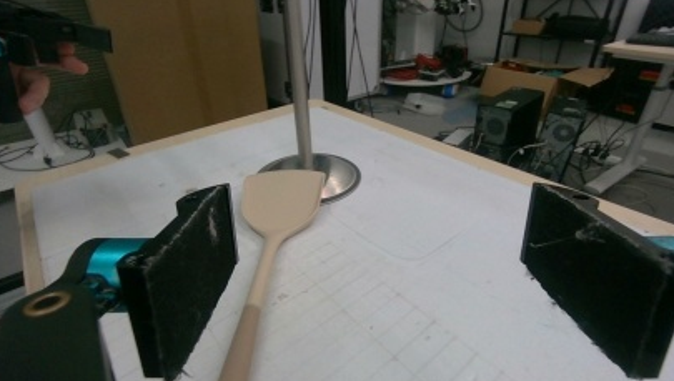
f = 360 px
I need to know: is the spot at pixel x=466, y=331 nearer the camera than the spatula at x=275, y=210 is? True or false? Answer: true
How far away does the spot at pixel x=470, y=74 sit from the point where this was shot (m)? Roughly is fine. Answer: approx. 3.09 m
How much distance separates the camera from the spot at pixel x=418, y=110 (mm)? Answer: approx. 2733 mm
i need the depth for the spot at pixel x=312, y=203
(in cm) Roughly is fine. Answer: approx. 42 cm
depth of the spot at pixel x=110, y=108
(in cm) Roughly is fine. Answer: approx. 240 cm
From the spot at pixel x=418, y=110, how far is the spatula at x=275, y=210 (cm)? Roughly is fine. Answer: approx. 250 cm
